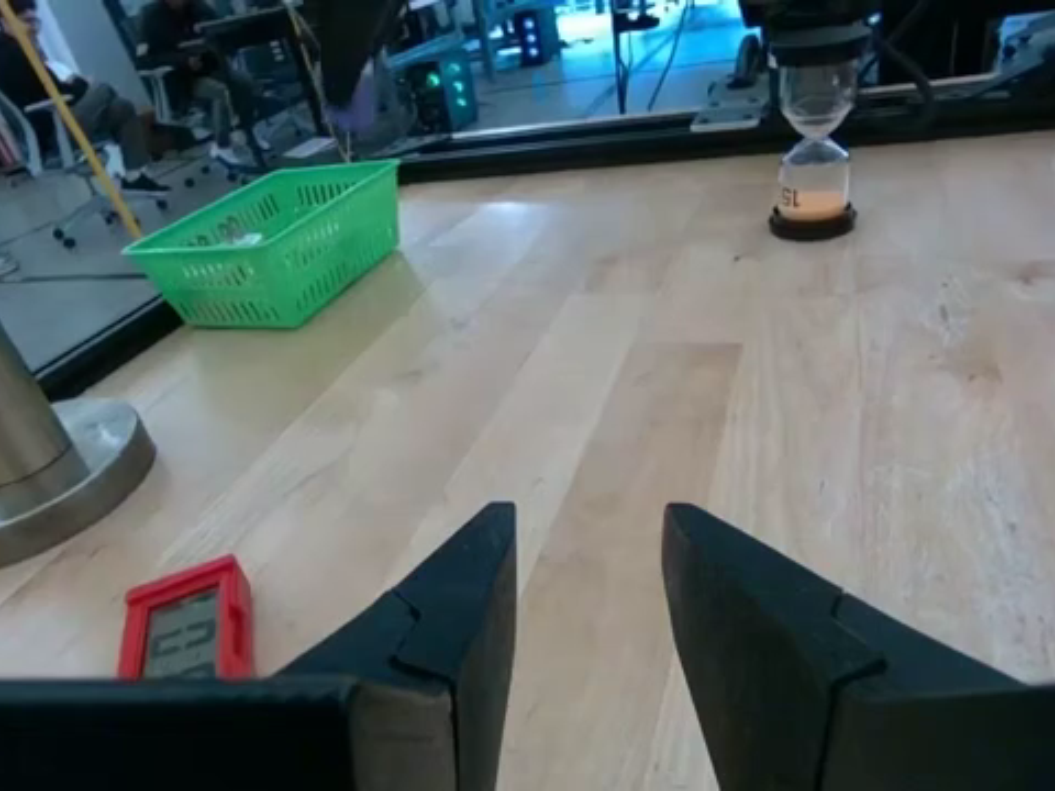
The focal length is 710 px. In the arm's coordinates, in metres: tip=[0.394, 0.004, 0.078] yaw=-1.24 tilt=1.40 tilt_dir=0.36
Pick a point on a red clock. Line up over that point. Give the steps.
Red clock: at (190, 611)
Spot straight below the gripper: below the image
Gap right in the image ≈ -0.123 m
Gap up in the image ≈ 0.069 m
Image right, in the arm's axes = (cos(yaw), sin(yaw)) = (cos(-1.24), sin(-1.24)) = (0.325, -0.946)
Image up, in the arm's axes = (-sin(yaw), cos(yaw)) = (0.946, 0.325)
Move = gap right × image right + gap up × image up = -0.123 × (0.325, -0.946) + 0.069 × (0.946, 0.325) = (0.025, 0.139) m
Target = tip + move = (0.394, 0.004) + (0.025, 0.139) = (0.419, 0.143) m
Length of the move = √(0.025² + 0.139²) = 0.141 m
Lined up already (within 0.02 m)? 0.141 ≥ 0.02, so no
